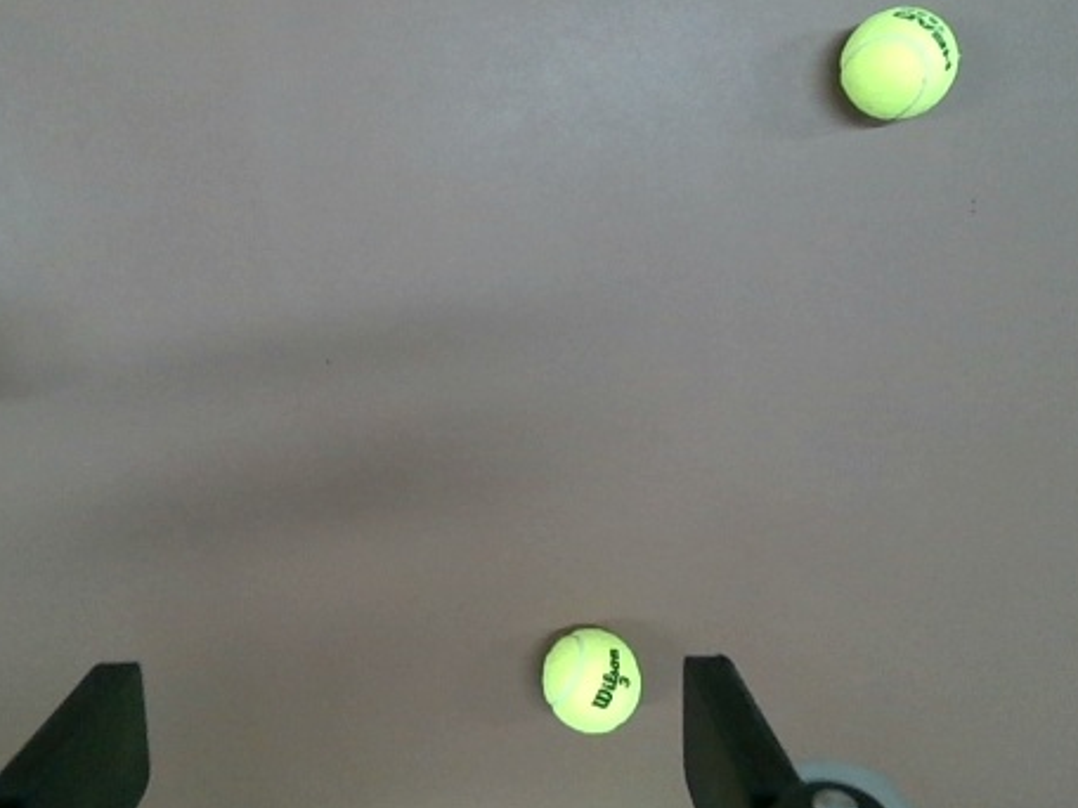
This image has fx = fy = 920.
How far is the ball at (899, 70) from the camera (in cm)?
53.9
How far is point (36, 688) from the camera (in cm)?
68.3
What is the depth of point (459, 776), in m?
0.690
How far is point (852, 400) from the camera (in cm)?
63.2
